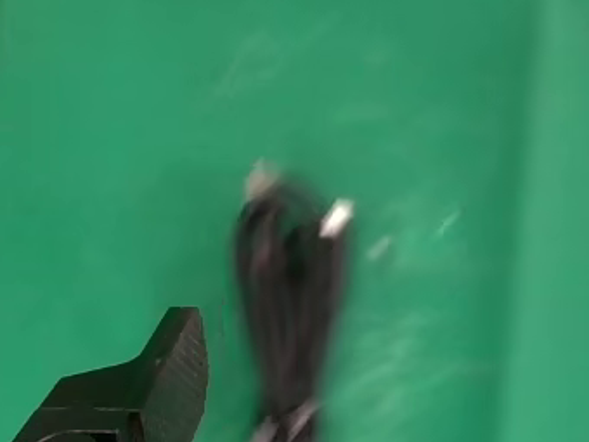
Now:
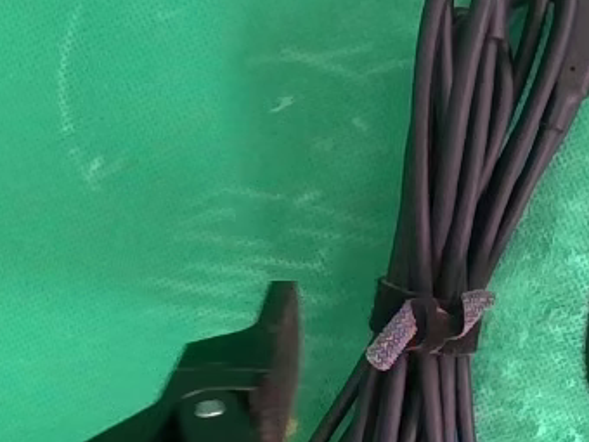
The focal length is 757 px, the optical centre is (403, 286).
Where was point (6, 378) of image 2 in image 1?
out of view
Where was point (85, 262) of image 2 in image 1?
out of view
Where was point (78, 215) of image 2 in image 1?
out of view
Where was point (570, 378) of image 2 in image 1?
out of view
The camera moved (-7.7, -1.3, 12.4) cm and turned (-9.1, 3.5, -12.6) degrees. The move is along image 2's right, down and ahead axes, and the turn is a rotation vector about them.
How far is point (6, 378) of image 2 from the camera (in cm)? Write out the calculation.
Same point in image 1: out of view, so can't triangulate
Depth by eye ≈ 19.5 cm
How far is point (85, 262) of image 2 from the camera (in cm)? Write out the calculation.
Same point in image 1: out of view, so can't triangulate
Depth by eye ≈ 18.9 cm
